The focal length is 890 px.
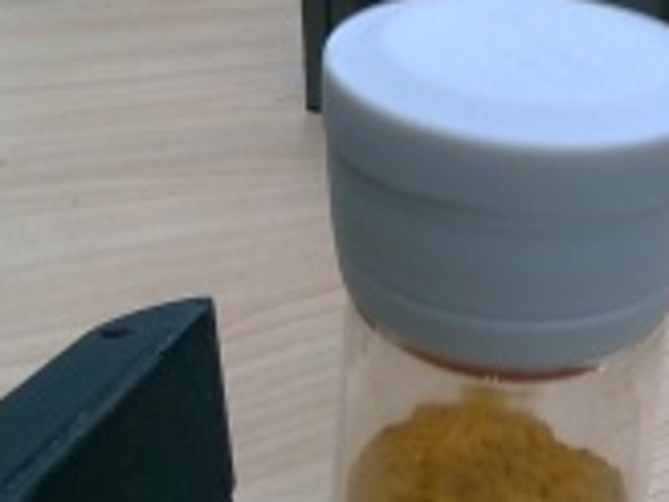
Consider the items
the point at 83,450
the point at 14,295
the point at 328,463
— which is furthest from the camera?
the point at 14,295

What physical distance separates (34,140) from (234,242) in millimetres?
141

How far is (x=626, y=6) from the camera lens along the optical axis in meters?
0.389

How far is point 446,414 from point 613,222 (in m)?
0.046

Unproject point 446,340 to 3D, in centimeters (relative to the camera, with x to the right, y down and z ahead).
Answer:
(1.8, 1.4, 13.8)

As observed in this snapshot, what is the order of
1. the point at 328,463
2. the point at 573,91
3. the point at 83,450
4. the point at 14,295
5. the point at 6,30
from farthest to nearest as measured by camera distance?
the point at 6,30 → the point at 14,295 → the point at 328,463 → the point at 573,91 → the point at 83,450

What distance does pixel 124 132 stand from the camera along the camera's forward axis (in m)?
0.475

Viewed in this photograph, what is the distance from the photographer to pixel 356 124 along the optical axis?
12.9 cm

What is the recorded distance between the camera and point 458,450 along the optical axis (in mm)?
152

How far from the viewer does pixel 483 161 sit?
0.391 ft

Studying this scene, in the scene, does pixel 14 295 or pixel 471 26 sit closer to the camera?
pixel 471 26

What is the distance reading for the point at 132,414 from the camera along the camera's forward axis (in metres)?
0.083

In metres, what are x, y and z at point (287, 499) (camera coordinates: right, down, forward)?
(-0.013, 0.073, 0.267)

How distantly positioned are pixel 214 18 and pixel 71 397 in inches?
22.35

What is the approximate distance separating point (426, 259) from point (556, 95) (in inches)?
1.20

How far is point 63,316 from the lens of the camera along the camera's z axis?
346 mm

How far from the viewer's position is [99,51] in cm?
57.0

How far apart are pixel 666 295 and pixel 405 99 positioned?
0.055m

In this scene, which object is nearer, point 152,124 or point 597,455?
point 597,455

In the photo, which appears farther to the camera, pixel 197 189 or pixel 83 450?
pixel 197 189

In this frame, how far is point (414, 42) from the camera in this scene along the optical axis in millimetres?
142

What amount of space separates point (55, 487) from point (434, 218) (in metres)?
0.069

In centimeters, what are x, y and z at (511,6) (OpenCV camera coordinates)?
(3.2, -4.4, 15.8)
